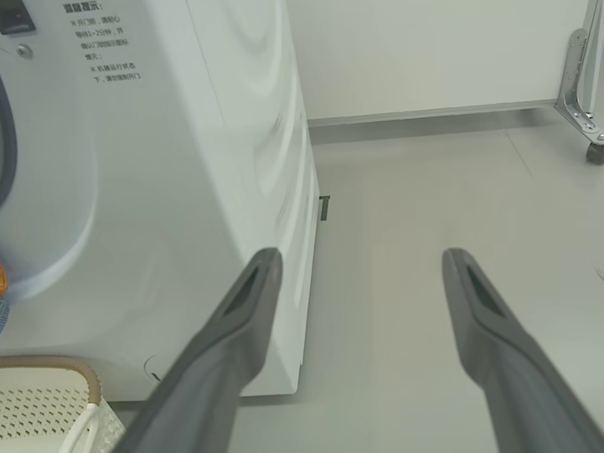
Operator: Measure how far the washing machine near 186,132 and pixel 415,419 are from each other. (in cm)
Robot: 42.9
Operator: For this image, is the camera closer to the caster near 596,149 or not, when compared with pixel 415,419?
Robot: no
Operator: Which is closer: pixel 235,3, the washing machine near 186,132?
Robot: washing machine near 186,132
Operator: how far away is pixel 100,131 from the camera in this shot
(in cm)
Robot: 29.8
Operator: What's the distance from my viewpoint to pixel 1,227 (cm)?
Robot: 39.0
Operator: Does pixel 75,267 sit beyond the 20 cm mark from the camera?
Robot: yes
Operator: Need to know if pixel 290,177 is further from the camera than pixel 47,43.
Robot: yes
